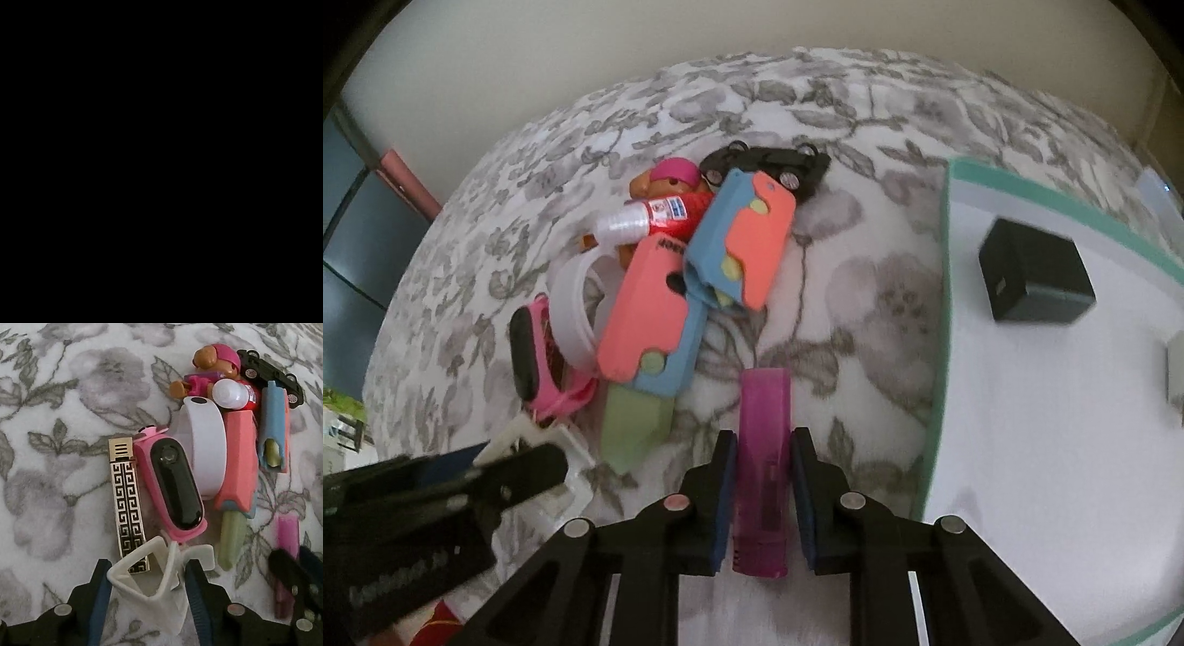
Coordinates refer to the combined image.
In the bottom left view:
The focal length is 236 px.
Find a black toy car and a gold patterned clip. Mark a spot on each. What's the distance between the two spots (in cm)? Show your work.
Black toy car: pixel (266, 369), depth ≈ 16.4 cm
Gold patterned clip: pixel (127, 503), depth ≈ 13.1 cm
Difference across the image ≈ 16.8 cm
Depth difference = 16.4 - 13.1 = 3.3 cm
Straight-line distance = sqrt(difference across the image^2 + depth difference^2) = sqrt(16.8^2 + 3.3^2) = 17.1 cm
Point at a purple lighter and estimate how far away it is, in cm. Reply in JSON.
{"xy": [288, 534], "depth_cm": 15.1}
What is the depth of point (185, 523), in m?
0.110
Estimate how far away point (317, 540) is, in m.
0.166
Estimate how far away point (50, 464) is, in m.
0.148
